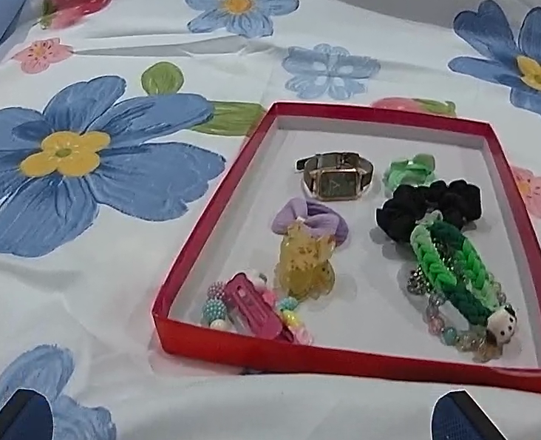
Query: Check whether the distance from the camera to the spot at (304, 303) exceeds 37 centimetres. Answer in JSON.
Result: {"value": false}
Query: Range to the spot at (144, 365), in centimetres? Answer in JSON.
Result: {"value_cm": 20.2}
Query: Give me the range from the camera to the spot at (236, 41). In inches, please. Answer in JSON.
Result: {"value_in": 20.8}
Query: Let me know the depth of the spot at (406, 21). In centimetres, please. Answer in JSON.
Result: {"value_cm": 57.5}
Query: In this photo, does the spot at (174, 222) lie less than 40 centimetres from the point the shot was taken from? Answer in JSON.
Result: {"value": true}
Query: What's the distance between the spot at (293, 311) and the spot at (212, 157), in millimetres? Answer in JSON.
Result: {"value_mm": 173}
